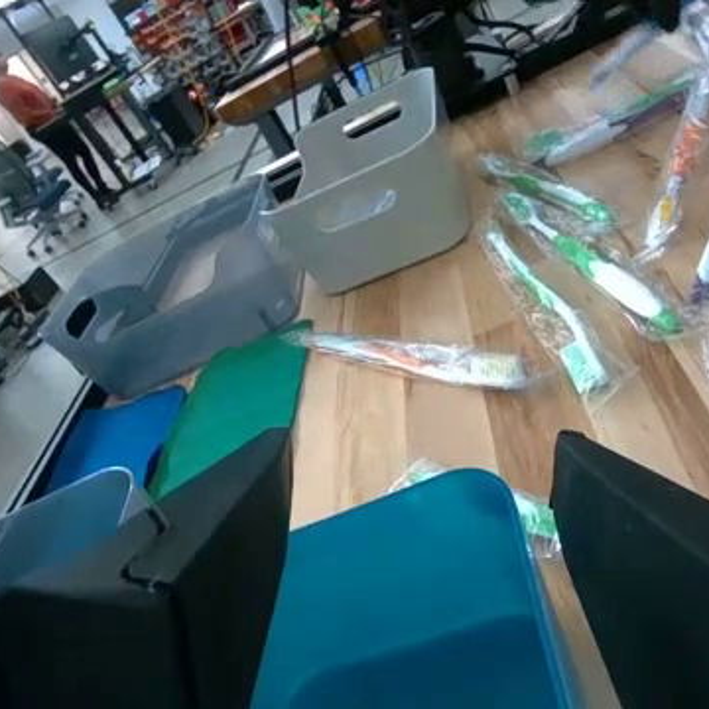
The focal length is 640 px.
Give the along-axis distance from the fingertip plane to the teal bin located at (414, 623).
9.0 centimeters along the approach axis.

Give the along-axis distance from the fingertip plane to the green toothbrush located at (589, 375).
18.1 centimeters along the approach axis.

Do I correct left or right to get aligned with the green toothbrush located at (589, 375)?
For the green toothbrush located at (589, 375), it's right.

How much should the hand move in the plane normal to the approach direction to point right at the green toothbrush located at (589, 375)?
The gripper should go 9.0 centimeters to the right and 5.3 centimeters down.

